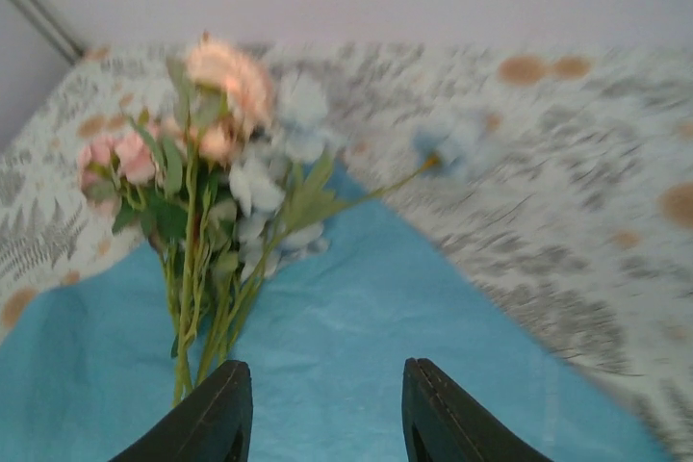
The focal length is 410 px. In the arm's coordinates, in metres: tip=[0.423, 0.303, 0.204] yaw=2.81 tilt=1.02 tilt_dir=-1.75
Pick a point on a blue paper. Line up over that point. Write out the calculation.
Blue paper: at (372, 305)
Going straight down, the gripper lands at: (413, 451)
Gap right in the picture ≈ -0.020 m
Gap up in the picture ≈ 0.096 m
Picture right, in the arm's axes = (cos(yaw), sin(yaw)) = (cos(2.81), sin(2.81)) = (-0.946, 0.326)
Picture up, in the arm's axes = (-sin(yaw), cos(yaw)) = (-0.326, -0.946)
Move = gap right × picture right + gap up × picture up = -0.020 × (-0.946, 0.326) + 0.096 × (-0.326, -0.946) = (-0.012, -0.097) m
Target = tip + move = (0.423, 0.303) + (-0.012, -0.097) = (0.411, 0.206) m
Length of the move = √((-0.012)² + (-0.097)²) = 0.098 m
Lined up already (within 0.02 m)? 0.098 ≥ 0.02, so no
